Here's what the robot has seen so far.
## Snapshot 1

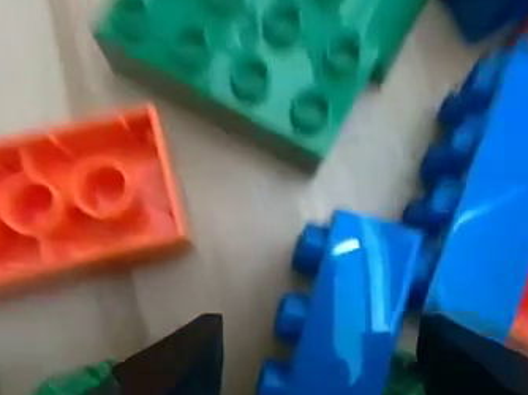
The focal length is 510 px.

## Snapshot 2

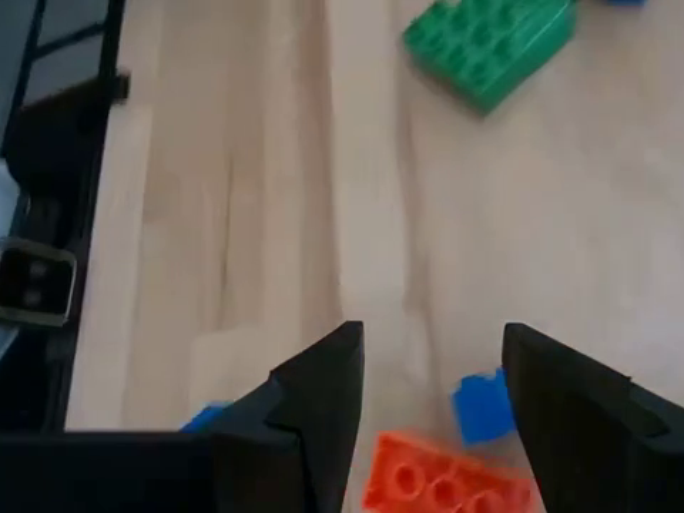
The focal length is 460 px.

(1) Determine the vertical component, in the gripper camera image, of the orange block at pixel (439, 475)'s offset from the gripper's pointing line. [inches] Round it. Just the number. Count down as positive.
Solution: +3
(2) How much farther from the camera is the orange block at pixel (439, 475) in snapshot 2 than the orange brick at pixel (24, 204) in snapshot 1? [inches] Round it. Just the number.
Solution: 2
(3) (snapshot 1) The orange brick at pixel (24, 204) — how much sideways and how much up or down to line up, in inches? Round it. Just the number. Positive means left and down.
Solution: +3, -1
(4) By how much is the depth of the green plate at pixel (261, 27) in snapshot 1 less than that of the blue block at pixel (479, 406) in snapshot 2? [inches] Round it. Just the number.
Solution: 2
